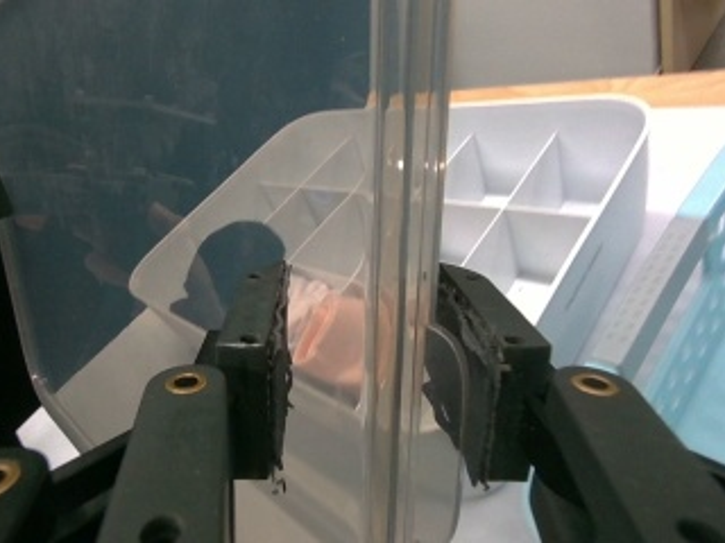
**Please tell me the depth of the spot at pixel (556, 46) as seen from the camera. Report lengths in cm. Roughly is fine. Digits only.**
142

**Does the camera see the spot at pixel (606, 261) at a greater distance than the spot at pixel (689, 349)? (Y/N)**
Y

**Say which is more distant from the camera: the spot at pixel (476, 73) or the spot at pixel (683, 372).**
spot at pixel (476, 73)

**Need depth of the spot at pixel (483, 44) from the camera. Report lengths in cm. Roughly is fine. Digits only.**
153

